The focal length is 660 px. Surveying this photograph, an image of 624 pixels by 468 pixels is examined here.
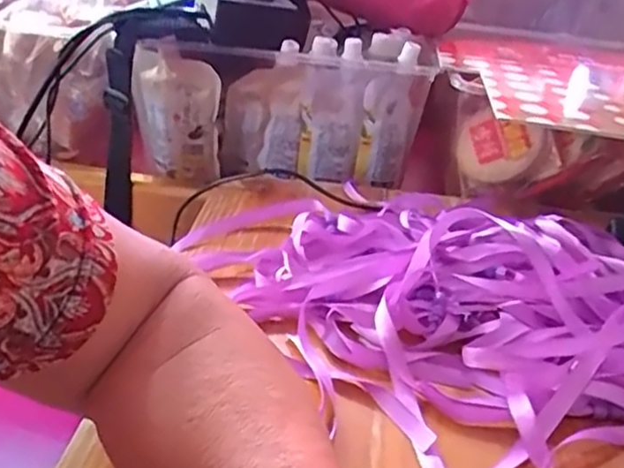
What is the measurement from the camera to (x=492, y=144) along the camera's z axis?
0.589 metres

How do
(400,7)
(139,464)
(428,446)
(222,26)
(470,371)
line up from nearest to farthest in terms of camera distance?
(139,464) → (428,446) → (470,371) → (222,26) → (400,7)

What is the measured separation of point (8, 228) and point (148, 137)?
44.0cm

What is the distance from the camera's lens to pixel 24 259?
0.223 metres

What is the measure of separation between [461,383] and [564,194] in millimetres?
314

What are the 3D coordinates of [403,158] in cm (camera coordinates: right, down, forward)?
(9.5, -7.8, 67.3)

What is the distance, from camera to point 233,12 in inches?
23.37

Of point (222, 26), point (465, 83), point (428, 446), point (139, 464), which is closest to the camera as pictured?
point (139, 464)

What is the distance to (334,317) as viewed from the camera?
38.5cm

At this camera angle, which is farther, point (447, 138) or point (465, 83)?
point (447, 138)

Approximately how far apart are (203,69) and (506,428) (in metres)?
0.417

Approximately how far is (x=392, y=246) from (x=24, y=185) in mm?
254

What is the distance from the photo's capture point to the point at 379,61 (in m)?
0.608

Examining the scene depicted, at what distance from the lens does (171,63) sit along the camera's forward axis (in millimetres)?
601

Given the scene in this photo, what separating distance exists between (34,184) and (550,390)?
0.256 meters

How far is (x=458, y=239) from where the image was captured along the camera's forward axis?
423 millimetres

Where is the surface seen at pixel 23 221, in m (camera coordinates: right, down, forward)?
(-0.097, -0.004, 0.224)

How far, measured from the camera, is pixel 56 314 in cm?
23.5

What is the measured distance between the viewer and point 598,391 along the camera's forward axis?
1.086 feet

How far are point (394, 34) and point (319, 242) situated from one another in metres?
0.301

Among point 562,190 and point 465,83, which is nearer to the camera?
point 465,83

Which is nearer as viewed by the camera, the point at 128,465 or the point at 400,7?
the point at 128,465

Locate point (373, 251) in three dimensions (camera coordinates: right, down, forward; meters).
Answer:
(0.041, 0.011, 0.432)
